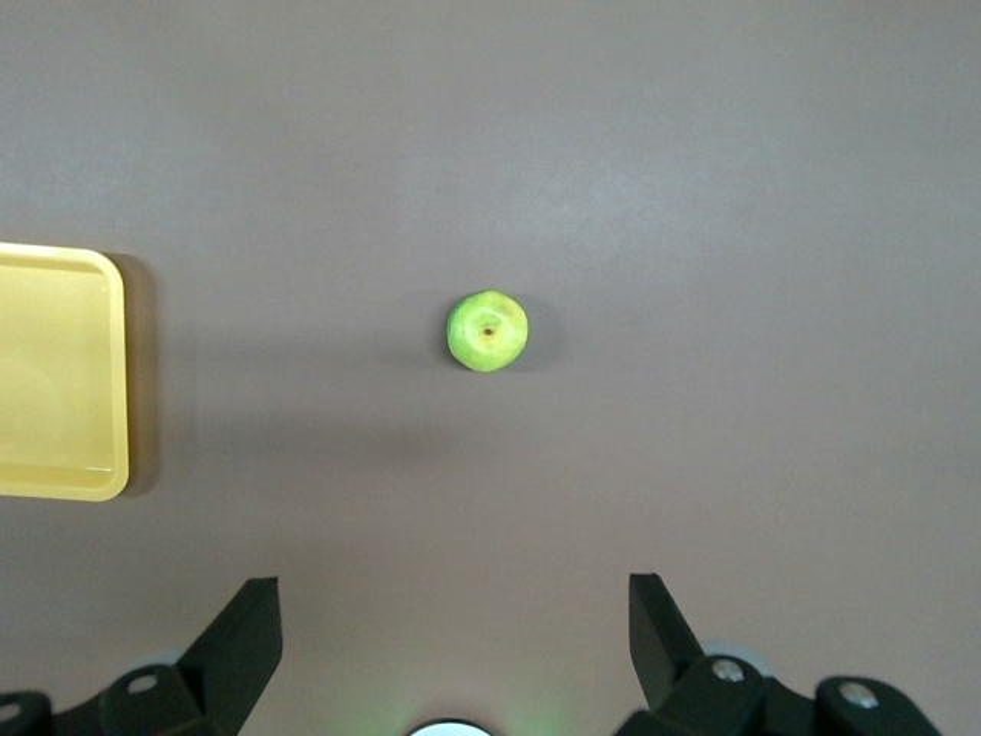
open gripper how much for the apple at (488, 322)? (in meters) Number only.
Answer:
0.077
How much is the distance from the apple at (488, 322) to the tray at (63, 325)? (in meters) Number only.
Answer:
0.450
